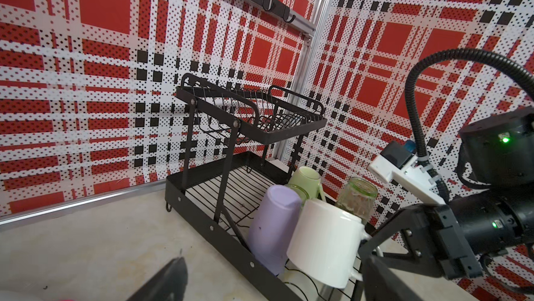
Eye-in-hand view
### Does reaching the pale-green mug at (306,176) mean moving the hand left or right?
From what I can see, right.

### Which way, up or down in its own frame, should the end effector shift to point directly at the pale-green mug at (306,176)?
It's down in the gripper's frame.

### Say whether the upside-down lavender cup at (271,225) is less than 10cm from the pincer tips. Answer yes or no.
No

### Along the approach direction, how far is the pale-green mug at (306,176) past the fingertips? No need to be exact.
Around 13in to go.

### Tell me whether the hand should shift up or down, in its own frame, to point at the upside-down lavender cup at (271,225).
It's down.

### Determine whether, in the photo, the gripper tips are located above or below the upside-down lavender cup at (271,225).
In the photo, the gripper tips are below the upside-down lavender cup at (271,225).

